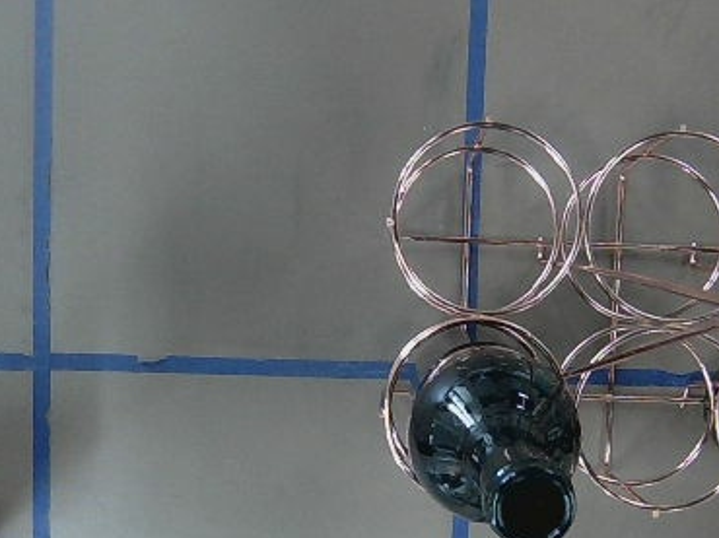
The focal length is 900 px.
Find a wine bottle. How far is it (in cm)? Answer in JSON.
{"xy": [494, 420], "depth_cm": 34.8}
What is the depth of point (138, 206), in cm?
51.4
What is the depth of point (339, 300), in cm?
52.2
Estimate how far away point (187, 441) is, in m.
0.526
